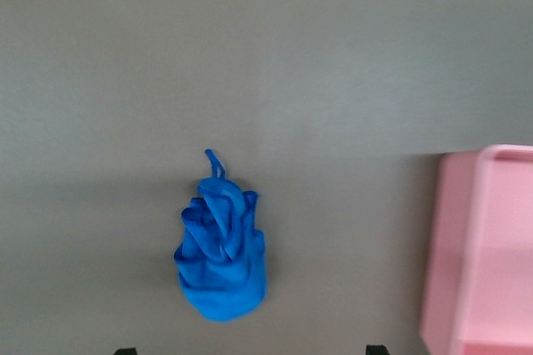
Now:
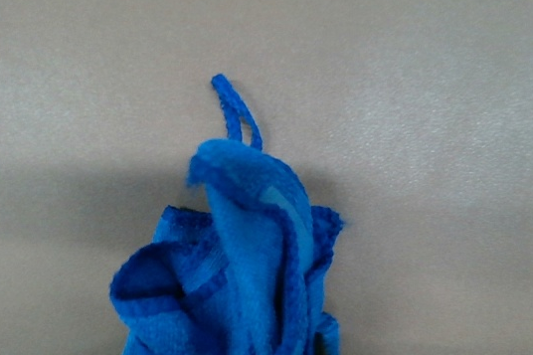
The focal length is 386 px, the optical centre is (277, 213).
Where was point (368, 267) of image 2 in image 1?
[270, 209]
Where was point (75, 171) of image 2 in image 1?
[160, 186]
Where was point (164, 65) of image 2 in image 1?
[189, 145]
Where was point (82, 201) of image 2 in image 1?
[164, 197]
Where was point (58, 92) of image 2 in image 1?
[151, 159]
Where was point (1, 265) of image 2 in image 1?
[136, 224]
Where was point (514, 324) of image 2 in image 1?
[324, 223]
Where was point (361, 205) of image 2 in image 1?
[264, 187]
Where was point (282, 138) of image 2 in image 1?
[234, 167]
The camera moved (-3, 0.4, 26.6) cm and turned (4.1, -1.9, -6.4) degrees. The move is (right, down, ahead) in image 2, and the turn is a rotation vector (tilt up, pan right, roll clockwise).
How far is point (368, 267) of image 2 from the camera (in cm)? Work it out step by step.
Same point in image 1: (270, 209)
Lens distortion: small
With the camera's turn undone = (270, 209) rotated by (-4.1, 1.9, 6.4) degrees = (282, 237)
Disparity in x = 282 - 368 = -86 px
Pixels from centre = 282 - 277 = 5 px
Depth = (focal length × move right - pixels from centre × move ahead) / disparity = (386 × (-3) - 5 × 26.6) / (-86) = (-1158 - 133) / (-86) = -1291 / (-86) = 15.0 cm
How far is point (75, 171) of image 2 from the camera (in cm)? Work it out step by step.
Same point in image 1: (160, 186)
Lens distortion: small
With the camera's turn undone = (160, 186) rotated by (-4.1, 1.9, 6.4) degrees = (176, 202)
Disparity in x = 176 - 75 = 101 px
Pixels from centre = 176 - 277 = -101 px
Depth = (focal length × move right - pixels from centre × move ahead) / disparity = (386 × (-3) - (-101) × 26.6) / 101 = (-1158 - (-2686.6)) / 101 = 1528.6 / 101 = 15.1 cm
